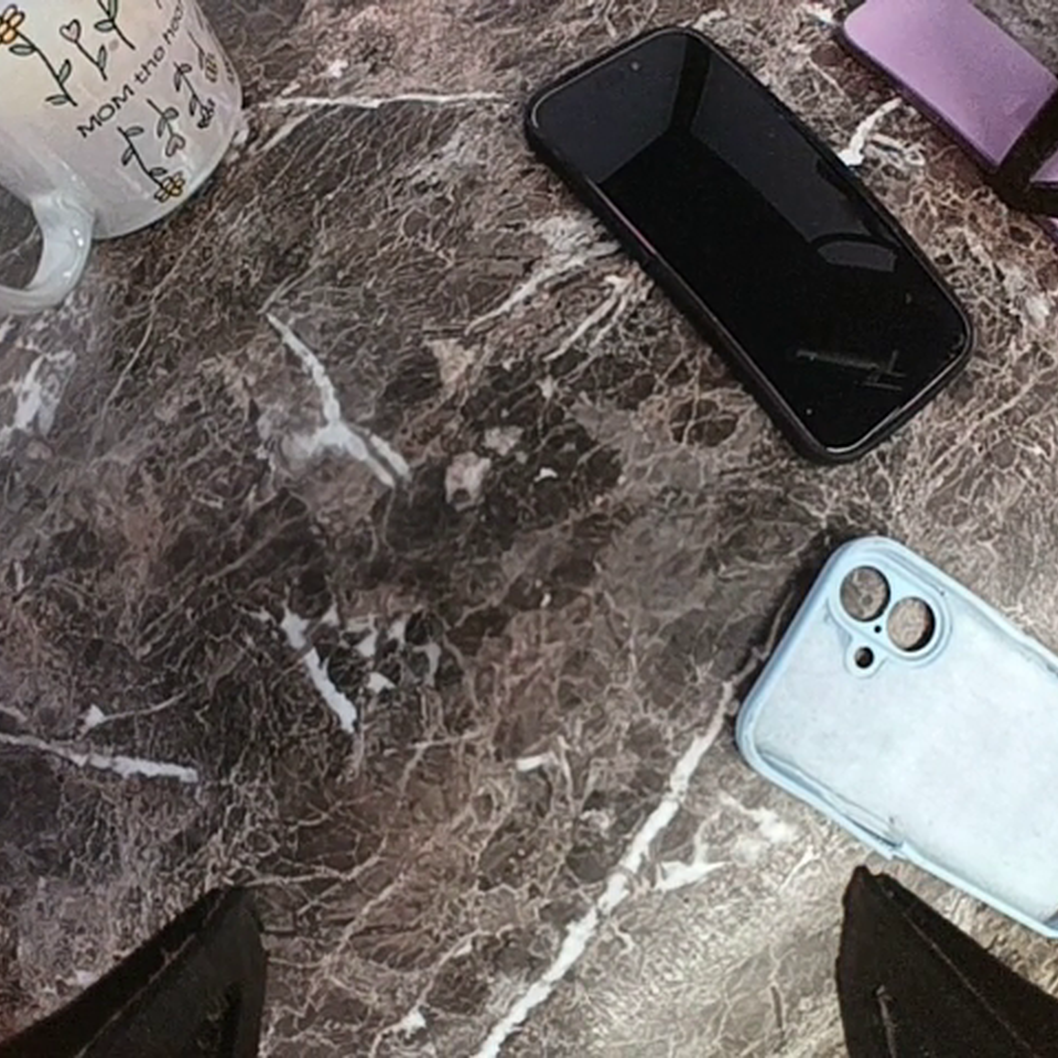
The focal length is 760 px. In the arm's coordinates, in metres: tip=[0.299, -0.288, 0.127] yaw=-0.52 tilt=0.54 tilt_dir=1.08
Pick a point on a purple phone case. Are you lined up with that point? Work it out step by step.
Purple phone case: pixel (966, 76)
Where the gripper would land: (557, 775)
Error right in the image ≈ 0.161 m
Error up in the image ≈ 0.236 m
Image right, in the arm's axes = (cos(yaw), sin(yaw)) = (cos(-0.52), sin(-0.52)) = (0.868, -0.497)
Image up, in the arm's axes = (-sin(yaw), cos(yaw)) = (0.497, 0.868)
Move = error right × image right + error up × image up = 0.161 × (0.868, -0.497) + 0.236 × (0.497, 0.868) = (0.257, 0.125) m
New position = tip + move = (0.299, -0.288) + (0.257, 0.125) = (0.556, -0.163) m
Length of the move = √(0.257² + 0.125²) = 0.286 m
Lined up (within 0.02 m)? 0.286 ≥ 0.02, so no
